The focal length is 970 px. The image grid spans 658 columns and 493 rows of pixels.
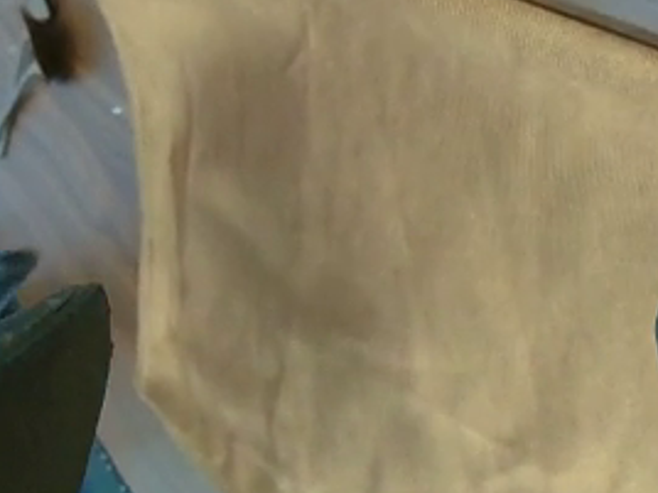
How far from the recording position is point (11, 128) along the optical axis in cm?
57.7

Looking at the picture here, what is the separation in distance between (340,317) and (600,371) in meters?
0.107

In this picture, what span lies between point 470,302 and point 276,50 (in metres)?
0.104

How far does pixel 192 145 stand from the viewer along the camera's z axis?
361 millimetres

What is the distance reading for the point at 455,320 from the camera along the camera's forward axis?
0.824 feet

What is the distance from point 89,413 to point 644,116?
0.375 feet

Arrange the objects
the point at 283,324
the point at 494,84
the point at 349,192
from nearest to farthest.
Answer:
the point at 494,84, the point at 349,192, the point at 283,324

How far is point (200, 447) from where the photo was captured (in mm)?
427

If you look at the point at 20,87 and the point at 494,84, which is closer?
the point at 494,84

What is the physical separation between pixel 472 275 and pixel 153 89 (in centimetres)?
18.5

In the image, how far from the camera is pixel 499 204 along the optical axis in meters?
0.226

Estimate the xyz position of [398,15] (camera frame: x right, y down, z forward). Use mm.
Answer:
(18, -58, 240)

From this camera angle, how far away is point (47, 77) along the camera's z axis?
1.555 feet

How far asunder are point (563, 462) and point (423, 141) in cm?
8.5

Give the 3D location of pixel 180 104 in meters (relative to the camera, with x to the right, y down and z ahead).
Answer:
(-0.055, -0.054, 0.364)

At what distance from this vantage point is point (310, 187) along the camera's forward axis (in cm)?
29.8

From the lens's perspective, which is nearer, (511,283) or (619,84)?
(619,84)

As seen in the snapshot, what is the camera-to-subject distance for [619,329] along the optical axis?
20.3 cm

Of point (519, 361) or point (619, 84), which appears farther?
point (519, 361)

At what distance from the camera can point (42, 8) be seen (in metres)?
0.462

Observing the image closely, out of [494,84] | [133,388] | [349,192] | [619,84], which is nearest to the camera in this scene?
[619,84]

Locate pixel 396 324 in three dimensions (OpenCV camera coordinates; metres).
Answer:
(0.019, 0.022, 0.275)

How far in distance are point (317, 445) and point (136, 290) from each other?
160 mm
